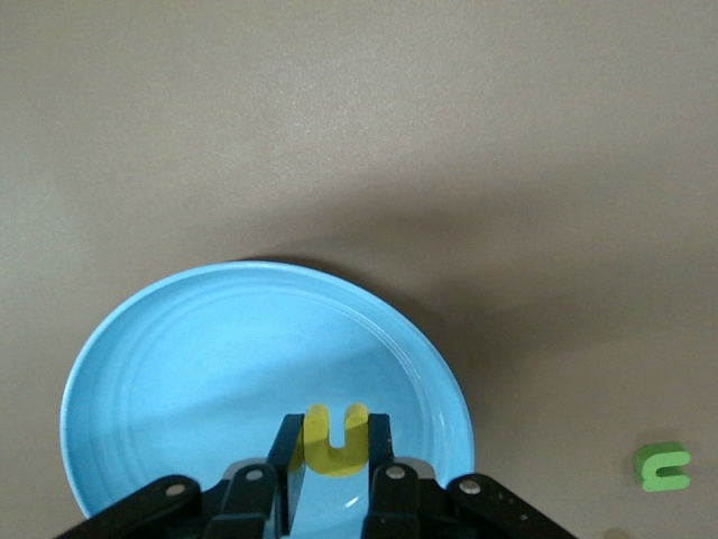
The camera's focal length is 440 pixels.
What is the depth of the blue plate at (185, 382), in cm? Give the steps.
Real span ≈ 17.5 cm
Opposite edges: (64, 397), (445, 363)
Span in pixels = √((445 - 64)² + (397 - 363)²) = 383 px
Distance from the camera = focal length · real span / span in pixels = 440 · 17.5 / 383 = 20.1 cm
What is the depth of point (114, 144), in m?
0.197
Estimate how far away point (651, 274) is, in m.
0.204
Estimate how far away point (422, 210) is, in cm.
20.0
